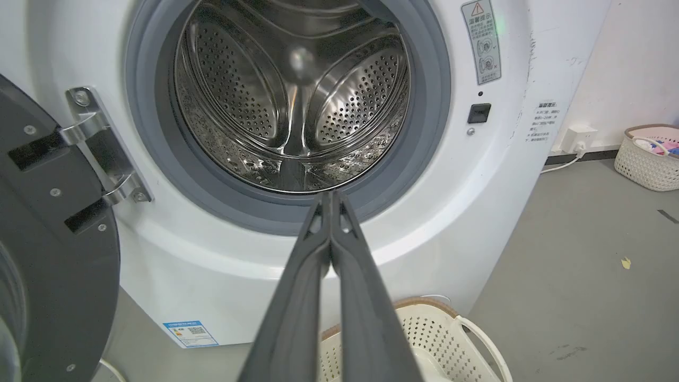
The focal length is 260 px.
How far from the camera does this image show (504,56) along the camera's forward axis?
0.25 metres

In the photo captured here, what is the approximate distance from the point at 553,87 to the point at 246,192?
1.352ft

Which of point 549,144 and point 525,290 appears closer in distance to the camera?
point 549,144

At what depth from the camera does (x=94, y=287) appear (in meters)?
0.27

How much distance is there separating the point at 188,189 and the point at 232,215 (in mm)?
62

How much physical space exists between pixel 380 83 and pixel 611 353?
71.1 cm

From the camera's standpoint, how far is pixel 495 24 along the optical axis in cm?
23.6

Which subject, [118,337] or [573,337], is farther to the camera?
[118,337]

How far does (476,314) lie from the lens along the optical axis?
1.874 feet

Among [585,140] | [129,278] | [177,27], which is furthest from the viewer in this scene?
[585,140]

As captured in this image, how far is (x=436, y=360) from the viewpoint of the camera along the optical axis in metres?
0.49

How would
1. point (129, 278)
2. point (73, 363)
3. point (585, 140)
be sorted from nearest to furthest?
point (73, 363), point (129, 278), point (585, 140)

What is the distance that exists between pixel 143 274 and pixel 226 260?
0.398 feet

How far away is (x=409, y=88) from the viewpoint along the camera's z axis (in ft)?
1.02

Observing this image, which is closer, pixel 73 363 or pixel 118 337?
pixel 73 363

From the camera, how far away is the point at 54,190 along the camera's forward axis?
0.746 feet

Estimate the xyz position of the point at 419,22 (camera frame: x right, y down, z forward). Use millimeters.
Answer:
(78, -147, 229)

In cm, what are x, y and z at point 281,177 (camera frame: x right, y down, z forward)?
(-8.6, -1.2, 43.2)

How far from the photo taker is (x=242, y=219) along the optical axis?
0.36 m

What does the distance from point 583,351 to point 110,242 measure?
0.83 meters

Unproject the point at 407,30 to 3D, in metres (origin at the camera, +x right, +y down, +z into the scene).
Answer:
(0.068, -0.142, 0.233)

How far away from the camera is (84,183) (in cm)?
24.8

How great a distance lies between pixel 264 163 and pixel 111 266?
0.23 m
